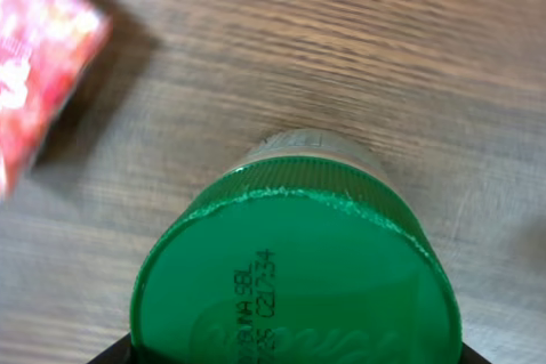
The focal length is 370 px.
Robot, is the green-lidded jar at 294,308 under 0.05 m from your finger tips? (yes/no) Yes.
